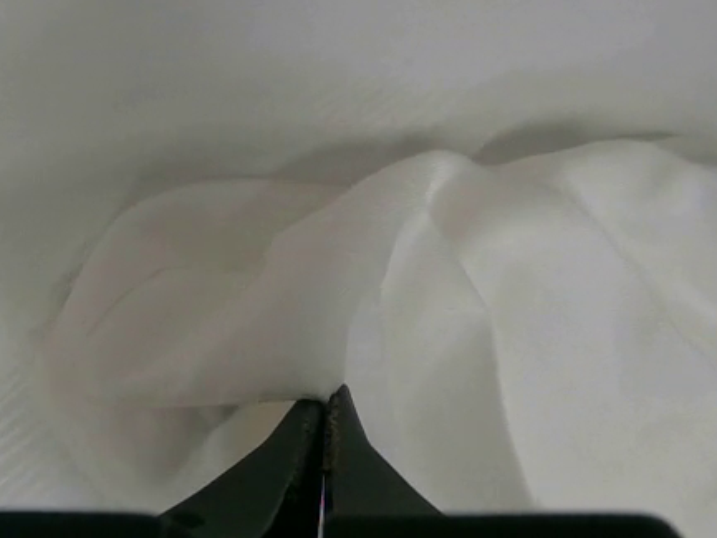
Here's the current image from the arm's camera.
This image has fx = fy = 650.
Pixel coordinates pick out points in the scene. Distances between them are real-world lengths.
- the spot at [543, 391] to the spot at [295, 121] dist: 13.5 cm
- the spot at [176, 398] to the spot at [274, 495] dist: 12.2 cm
- the spot at [666, 273] to the spot at [428, 55] dist: 14.0 cm
- closest to lens, the spot at [666, 273] or the spot at [428, 55]: the spot at [428, 55]
- measured depth of the spot at [274, 495]: 8.2 cm
